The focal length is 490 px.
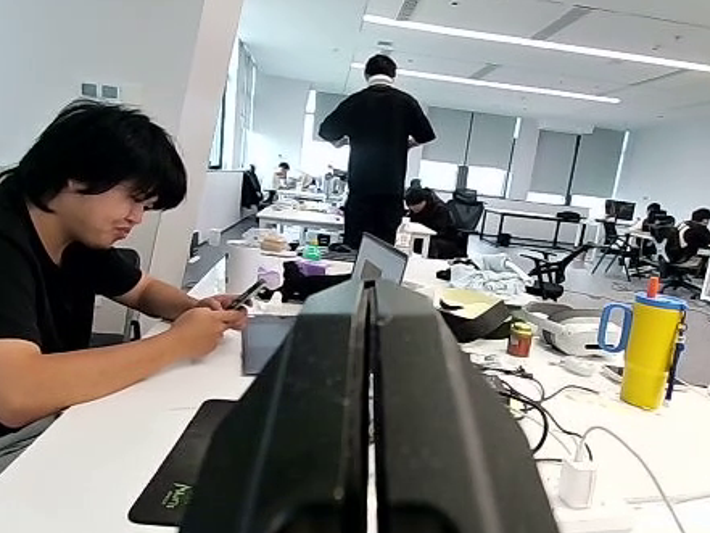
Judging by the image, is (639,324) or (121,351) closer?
(121,351)

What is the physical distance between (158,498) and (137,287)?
649 mm

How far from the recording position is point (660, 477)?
681mm

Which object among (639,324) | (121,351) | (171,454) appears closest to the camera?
(171,454)

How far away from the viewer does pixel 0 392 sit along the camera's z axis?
0.656 metres

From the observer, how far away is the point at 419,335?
0.241ft

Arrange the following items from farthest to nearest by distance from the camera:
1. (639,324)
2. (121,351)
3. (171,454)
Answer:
(639,324) → (121,351) → (171,454)

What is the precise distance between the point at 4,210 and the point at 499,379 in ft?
3.074

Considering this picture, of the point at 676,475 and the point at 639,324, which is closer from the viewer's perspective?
the point at 676,475

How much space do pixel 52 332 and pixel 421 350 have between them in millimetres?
923

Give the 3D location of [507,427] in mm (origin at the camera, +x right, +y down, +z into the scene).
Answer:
(19, 20, 61)

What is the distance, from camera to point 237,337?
1.053 metres

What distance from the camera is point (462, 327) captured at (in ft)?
3.851

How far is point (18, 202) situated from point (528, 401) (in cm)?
96.0

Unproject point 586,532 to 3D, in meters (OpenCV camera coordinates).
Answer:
(0.259, 0.296, 0.544)

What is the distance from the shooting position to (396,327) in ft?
0.249

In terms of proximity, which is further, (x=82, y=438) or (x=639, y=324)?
(x=639, y=324)

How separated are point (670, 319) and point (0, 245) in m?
1.122

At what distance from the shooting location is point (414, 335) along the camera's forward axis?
0.074m

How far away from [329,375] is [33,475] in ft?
2.125

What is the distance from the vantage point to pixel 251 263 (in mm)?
1246

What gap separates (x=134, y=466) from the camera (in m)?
0.595

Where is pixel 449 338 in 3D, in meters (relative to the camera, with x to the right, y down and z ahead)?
(0.014, 0.011, 0.074)
